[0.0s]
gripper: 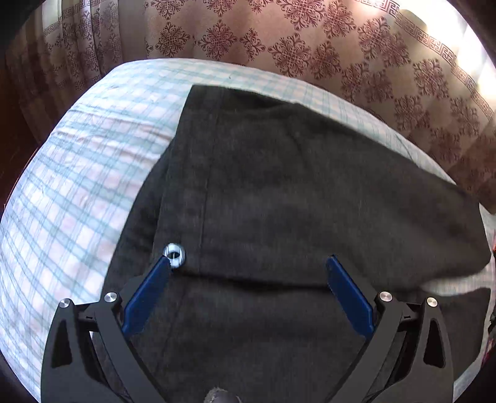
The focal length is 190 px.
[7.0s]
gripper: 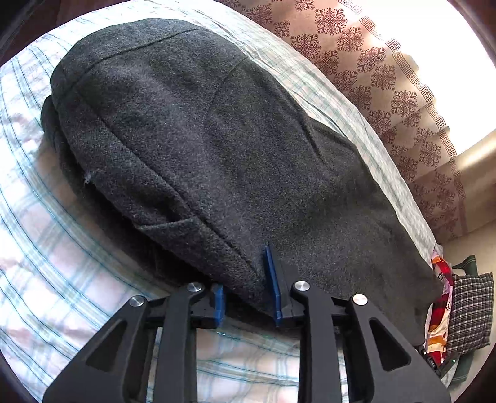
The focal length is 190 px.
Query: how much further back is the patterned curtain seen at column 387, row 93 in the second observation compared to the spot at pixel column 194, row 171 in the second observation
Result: The gap is 417 mm.
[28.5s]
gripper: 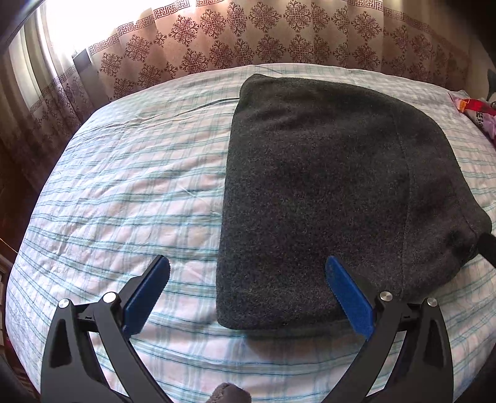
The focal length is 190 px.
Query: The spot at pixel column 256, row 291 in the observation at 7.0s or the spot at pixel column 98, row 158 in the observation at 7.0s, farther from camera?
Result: The spot at pixel column 256, row 291 in the observation at 7.0s is deeper.
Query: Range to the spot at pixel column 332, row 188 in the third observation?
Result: Close to 138 mm.
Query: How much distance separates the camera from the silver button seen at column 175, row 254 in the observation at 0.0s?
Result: Estimated at 118 mm.
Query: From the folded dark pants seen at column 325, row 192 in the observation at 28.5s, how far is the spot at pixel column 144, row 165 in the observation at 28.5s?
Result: Around 256 mm.
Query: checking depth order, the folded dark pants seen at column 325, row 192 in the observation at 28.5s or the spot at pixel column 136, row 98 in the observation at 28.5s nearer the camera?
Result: The folded dark pants seen at column 325, row 192 in the observation at 28.5s, by the look of it.
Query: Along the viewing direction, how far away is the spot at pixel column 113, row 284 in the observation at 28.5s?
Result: Roughly 160 mm.
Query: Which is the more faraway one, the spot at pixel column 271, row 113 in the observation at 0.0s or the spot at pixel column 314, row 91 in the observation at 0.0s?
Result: the spot at pixel column 314, row 91 in the observation at 0.0s
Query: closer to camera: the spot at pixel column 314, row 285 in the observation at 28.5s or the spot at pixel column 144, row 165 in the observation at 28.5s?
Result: The spot at pixel column 314, row 285 in the observation at 28.5s is nearer.
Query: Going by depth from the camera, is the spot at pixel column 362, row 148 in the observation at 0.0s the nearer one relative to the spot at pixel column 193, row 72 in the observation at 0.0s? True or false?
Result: True.
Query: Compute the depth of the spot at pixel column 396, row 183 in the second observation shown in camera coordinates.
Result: The depth is 399 mm.
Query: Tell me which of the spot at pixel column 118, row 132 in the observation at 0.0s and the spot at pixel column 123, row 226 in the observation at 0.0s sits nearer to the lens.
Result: The spot at pixel column 123, row 226 in the observation at 0.0s.
